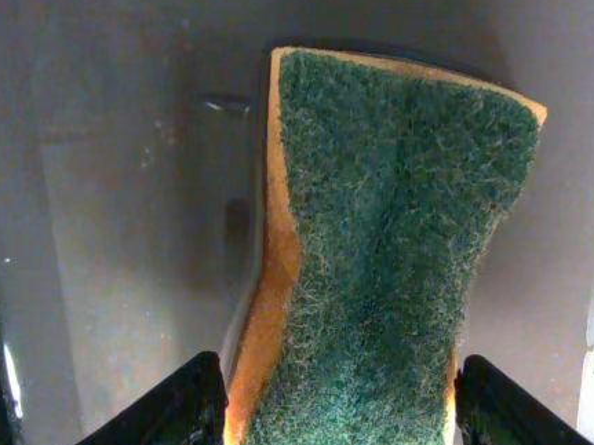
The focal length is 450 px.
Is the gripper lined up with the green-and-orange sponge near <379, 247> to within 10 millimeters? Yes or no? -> No
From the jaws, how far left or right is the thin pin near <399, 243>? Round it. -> Not visible
